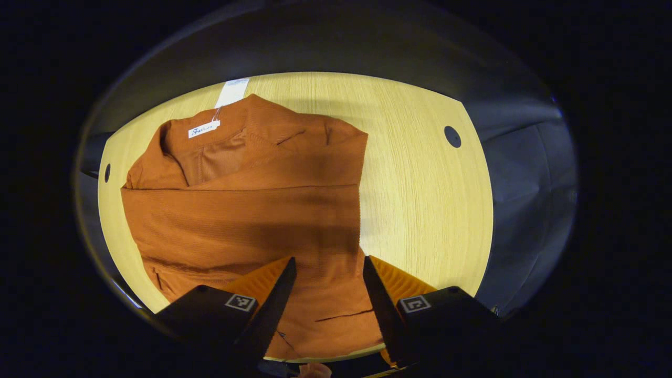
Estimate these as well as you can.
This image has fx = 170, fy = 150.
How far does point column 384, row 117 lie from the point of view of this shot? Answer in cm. It's roughly 25.2 centimeters from the lens.
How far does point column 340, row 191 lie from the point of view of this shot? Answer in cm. It's roughly 21.2 centimeters from the lens.
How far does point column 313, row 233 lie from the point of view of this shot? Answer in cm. It's roughly 19.8 centimeters from the lens.
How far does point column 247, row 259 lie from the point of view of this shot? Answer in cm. It's roughly 17.5 centimeters from the lens.
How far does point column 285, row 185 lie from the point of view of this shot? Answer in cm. It's roughly 19.9 centimeters from the lens.
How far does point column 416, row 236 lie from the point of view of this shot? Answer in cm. It's roughly 24.5 centimeters from the lens.
